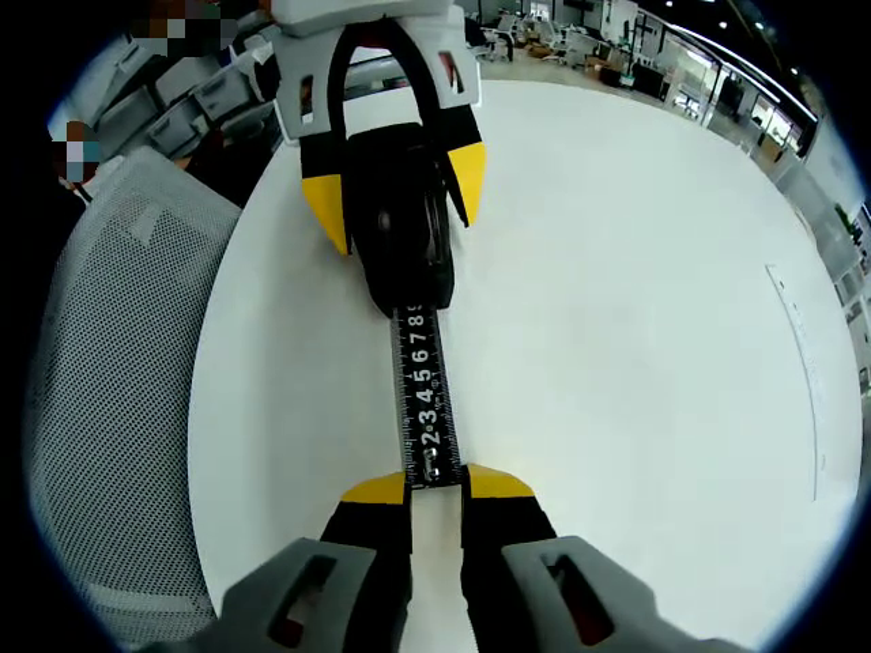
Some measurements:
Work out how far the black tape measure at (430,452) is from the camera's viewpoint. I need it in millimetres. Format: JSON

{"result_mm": 116}

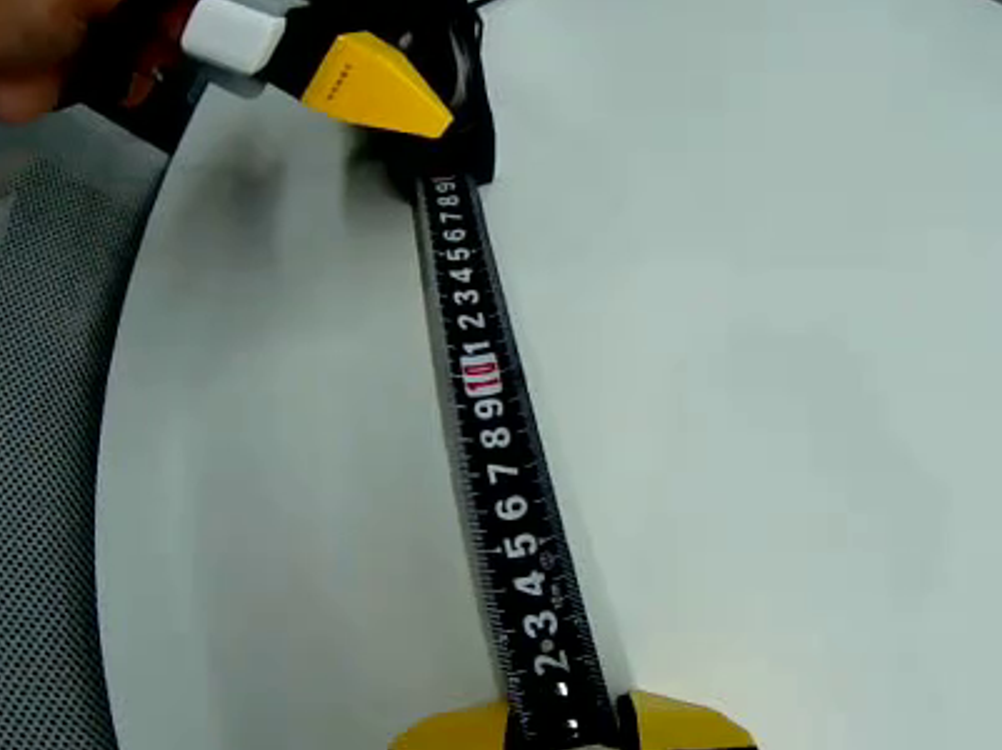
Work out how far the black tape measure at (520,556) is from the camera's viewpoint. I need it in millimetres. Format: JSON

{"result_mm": 125}

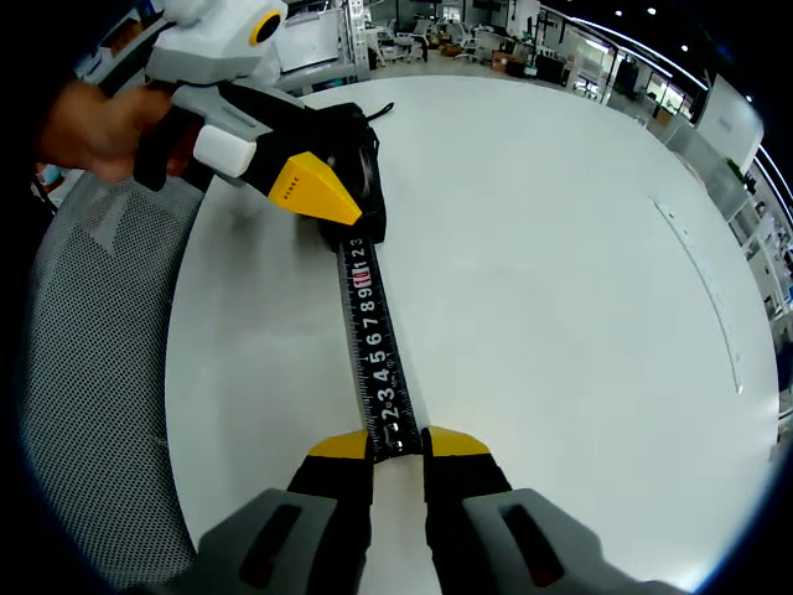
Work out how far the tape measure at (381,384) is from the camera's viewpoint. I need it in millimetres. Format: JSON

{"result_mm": 122}

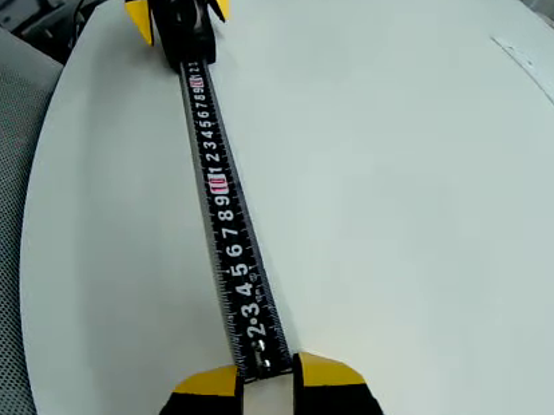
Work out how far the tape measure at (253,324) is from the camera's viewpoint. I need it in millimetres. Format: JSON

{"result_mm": 117}

